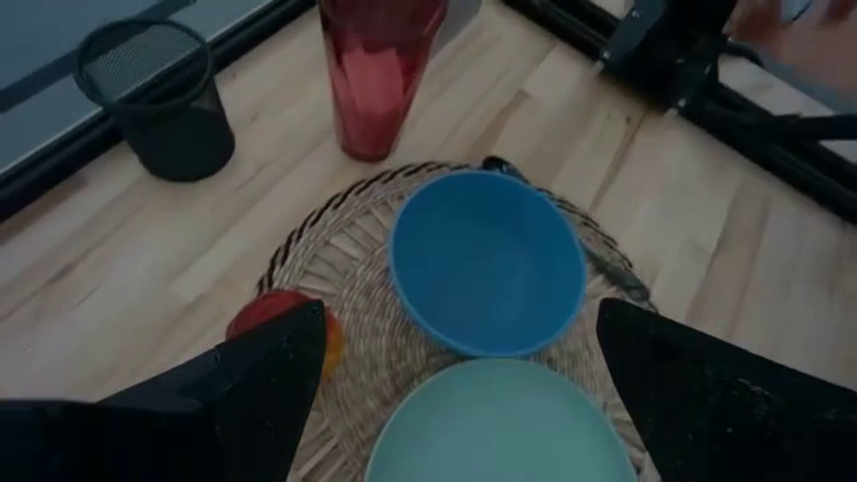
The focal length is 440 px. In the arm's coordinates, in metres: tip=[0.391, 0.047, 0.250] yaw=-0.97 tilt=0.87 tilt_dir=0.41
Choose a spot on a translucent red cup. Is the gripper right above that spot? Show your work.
Translucent red cup: pixel (382, 67)
Going straight down, the gripper lands at: (371, 429)
Gap right in the image ≈ -0.023 m, after correcting for the viewing angle (in raw pixels, the point is right of the landing spot)
Gap up in the image ≈ 0.232 m
Image right, in the arm's axes = (cos(yaw), sin(yaw)) = (cos(-0.97), sin(-0.97)) = (0.565, -0.825)
Image up, in the arm's axes = (-sin(yaw), cos(yaw)) = (0.825, 0.565)
Move = gap right × image right + gap up × image up = -0.023 × (0.565, -0.825) + 0.232 × (0.825, 0.565) = (0.178, 0.150) m
Goal = tip + move = (0.391, 0.047) + (0.178, 0.150) = (0.569, 0.197) m
Distance to move = √(0.178² + 0.150²) = 0.233 m
Lined up (within 0.02 m)? 0.233 ≥ 0.02, so no
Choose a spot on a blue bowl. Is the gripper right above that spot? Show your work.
Blue bowl: pixel (489, 261)
Going straight down, the gripper lands at: (371, 429)
Gap right in the image ≈ 0.088 m
Gap up in the image ≈ 0.134 m
Image right, in the arm's axes = (cos(yaw), sin(yaw)) = (cos(-0.97), sin(-0.97)) = (0.565, -0.825)
Image up, in the arm's axes = (-sin(yaw), cos(yaw)) = (0.825, 0.565)
Move = gap right × image right + gap up × image up = 0.088 × (0.565, -0.825) + 0.134 × (0.825, 0.565) = (0.160, 0.003) m
Goal = tip + move = (0.391, 0.047) + (0.160, 0.003) = (0.551, 0.050) m
Distance to move = √(0.160² + 0.003²) = 0.160 m
Lined up (within 0.02 m)? 0.160 ≥ 0.02, so no
